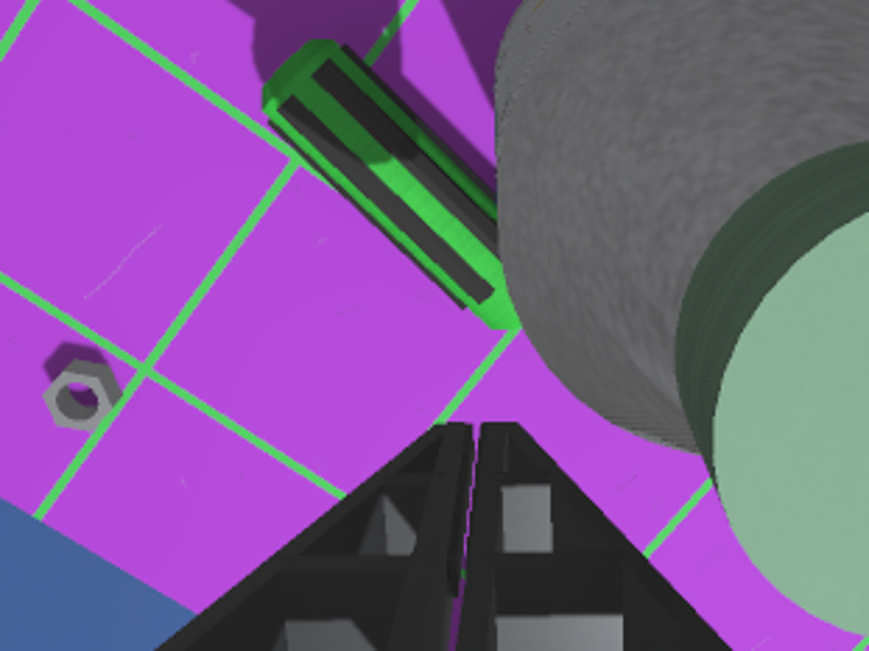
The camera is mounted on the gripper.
To bring the jaws onto the bottle vertically in the wrist view, the gripper should travel 0.050m up.
The TCP reaches the screwdriver after a tool-frame translation of 0.018m left, 0.029m up and 0.052m forward.
Along where the gripper points, the separation between its tips and the nut is 0.066m.
